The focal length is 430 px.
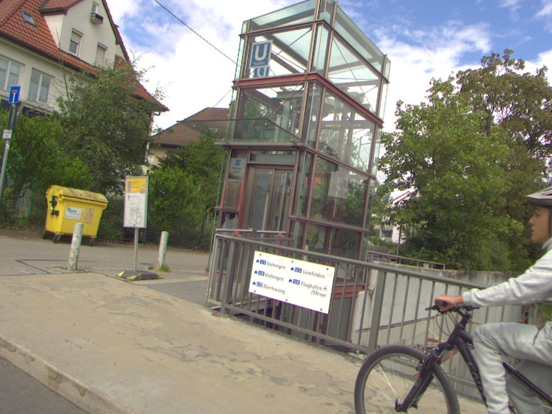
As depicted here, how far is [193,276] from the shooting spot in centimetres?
844

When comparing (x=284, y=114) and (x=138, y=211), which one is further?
(x=284, y=114)

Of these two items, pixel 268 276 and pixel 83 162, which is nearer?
pixel 268 276

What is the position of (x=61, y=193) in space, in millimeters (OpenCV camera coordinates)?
(-5557, -325, 11679)

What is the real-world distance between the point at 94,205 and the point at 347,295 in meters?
7.51

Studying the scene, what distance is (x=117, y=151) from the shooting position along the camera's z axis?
14012 millimetres

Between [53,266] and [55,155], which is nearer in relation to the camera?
[53,266]

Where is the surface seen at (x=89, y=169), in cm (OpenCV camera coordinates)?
(-619, -120, 1495)

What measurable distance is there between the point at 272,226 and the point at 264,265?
99.0 inches

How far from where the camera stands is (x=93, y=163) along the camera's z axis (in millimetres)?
15064

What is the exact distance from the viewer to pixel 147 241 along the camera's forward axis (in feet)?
52.8

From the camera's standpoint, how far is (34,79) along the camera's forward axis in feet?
77.0

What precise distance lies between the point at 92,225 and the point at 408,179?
14134mm

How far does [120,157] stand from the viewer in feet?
49.5

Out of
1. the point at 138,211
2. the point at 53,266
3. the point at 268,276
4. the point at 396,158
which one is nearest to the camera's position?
the point at 268,276

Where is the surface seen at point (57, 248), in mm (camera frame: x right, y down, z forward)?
(-5300, 974, 10936)

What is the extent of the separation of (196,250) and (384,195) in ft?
28.0

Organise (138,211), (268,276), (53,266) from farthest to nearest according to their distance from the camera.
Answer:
(53,266) > (138,211) > (268,276)

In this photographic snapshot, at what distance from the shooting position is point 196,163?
96.7ft

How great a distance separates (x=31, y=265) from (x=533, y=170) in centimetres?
2892

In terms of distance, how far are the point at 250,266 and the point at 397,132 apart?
1429 cm

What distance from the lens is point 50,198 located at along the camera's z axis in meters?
12.0

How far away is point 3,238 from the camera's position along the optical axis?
11.0 metres
